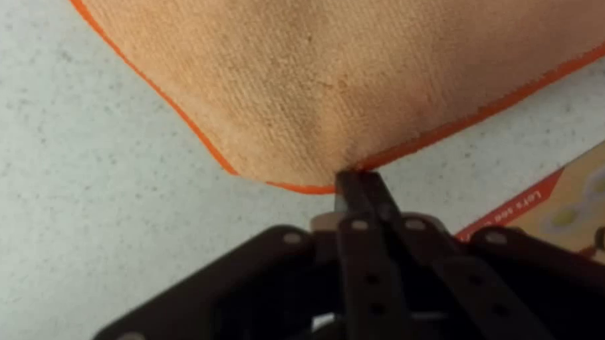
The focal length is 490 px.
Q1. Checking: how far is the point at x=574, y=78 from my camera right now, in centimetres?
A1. 20.1 centimetres from the camera.

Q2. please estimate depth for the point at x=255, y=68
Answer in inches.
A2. 6.4 inches, roughly.

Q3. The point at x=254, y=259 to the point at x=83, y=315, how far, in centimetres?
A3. 24.0 centimetres

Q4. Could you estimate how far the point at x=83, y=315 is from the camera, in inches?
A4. Somewhere near 11.9 inches.

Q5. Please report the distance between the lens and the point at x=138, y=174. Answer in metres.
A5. Estimated at 0.227 metres.

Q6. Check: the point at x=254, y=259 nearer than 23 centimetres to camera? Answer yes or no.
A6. yes

